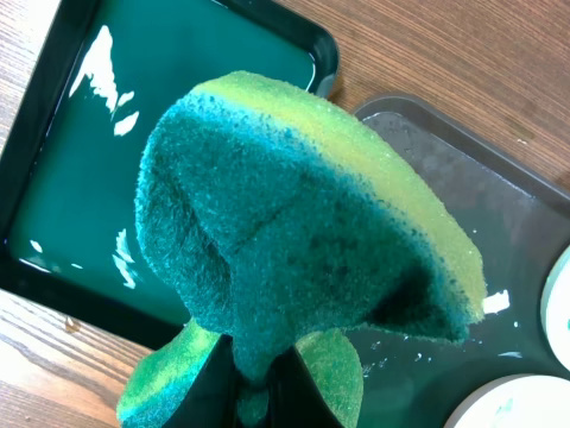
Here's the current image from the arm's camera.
<question>Tell me how far into the scene the spot at pixel (337, 247) sits, measured from the camera. [cm]</question>
<answer>6.6</answer>
<question>In this picture, how far from the camera is the spot at pixel (539, 25) (cm)?</question>
<answer>33.6</answer>
<question>Tell me how far into the scene the spot at pixel (375, 76) sits, measured from the camera. [cm]</question>
<answer>32.2</answer>
<question>how far is it the spot at pixel (521, 186) to the spot at pixel (539, 25)
[cm]</question>
<answer>13.4</answer>
<question>How far is the spot at pixel (413, 139) from where the picture was taken (cm)?</question>
<answer>33.4</answer>
<question>Need the farther of the spot at pixel (521, 186) and the spot at pixel (226, 188) from the camera.</question>
<answer>spot at pixel (521, 186)</answer>
<question>Depth estimate for the spot at pixel (50, 124), please. [cm]</question>
<answer>28.4</answer>
